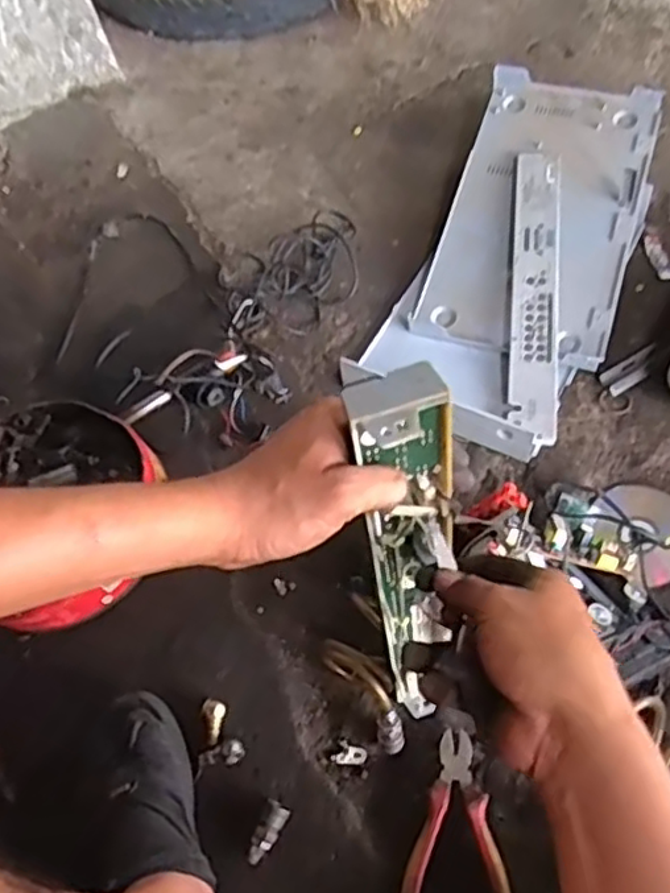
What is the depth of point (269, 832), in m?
0.66
